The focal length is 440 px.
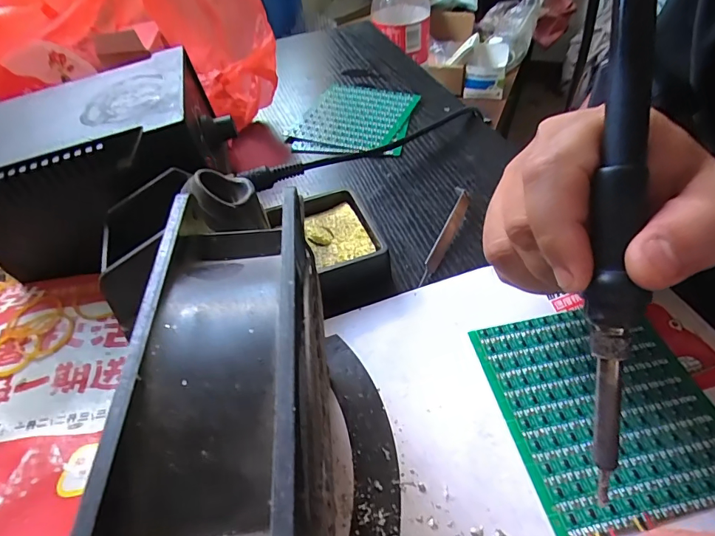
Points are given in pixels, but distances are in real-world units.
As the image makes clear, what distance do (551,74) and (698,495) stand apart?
1273mm

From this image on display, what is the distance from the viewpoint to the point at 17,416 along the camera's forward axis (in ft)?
0.732

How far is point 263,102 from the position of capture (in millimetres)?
405

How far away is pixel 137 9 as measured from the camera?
1.388 ft

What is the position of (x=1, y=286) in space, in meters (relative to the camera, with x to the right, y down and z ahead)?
(-0.226, 0.012, 0.278)

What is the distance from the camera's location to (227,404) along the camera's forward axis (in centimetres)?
9.7

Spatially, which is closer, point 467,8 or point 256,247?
point 256,247

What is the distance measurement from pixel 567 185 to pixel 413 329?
0.119 m

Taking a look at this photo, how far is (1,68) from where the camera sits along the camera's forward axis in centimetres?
35.6

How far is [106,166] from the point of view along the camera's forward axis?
24.4cm

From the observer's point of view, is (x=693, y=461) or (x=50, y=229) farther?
(x=50, y=229)

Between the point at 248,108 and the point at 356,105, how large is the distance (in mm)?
99

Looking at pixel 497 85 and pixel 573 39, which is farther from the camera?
pixel 573 39

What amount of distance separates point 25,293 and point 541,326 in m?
0.308

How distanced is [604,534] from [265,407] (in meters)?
0.157

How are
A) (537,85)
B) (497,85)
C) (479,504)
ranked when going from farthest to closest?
(537,85) > (497,85) > (479,504)

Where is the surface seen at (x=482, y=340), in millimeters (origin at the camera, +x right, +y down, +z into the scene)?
(67, 39, 233)

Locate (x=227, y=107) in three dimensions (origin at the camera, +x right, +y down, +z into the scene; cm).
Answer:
(-11.6, -14.3, 38.9)

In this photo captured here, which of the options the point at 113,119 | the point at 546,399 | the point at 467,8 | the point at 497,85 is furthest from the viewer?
the point at 467,8

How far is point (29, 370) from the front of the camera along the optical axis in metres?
0.237

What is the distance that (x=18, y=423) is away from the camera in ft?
0.725

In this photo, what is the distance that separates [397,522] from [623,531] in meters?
0.088

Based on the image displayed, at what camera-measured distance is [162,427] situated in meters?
0.094
